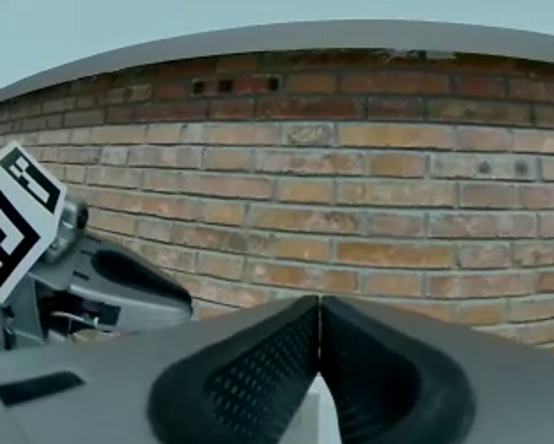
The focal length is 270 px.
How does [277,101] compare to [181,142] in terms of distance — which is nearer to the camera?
[277,101]

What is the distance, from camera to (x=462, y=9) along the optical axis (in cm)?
27.3

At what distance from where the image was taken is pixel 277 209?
542mm

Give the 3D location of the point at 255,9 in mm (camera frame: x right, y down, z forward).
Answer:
(-53, -369, 383)

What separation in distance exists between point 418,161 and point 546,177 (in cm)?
27.7

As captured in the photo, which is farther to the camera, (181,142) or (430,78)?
(181,142)

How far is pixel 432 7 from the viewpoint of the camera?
28.9 cm

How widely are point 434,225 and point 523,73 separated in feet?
1.258

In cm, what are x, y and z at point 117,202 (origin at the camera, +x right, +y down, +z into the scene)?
(-41.7, -3.6, 67.5)

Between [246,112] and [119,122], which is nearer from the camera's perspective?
[246,112]

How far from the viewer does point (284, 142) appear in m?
0.526

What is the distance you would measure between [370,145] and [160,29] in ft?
1.632

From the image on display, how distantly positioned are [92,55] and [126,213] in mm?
397

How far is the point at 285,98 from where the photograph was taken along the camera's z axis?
1.692ft

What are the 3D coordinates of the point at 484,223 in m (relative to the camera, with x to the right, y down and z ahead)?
(0.384, 0.022, 0.419)

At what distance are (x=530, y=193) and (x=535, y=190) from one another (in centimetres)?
1.5

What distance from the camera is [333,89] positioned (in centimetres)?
48.3

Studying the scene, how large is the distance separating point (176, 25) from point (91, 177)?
0.496 m

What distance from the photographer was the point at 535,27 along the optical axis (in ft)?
0.766

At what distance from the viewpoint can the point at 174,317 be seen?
0.217 m

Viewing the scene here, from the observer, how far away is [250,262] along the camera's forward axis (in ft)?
1.868
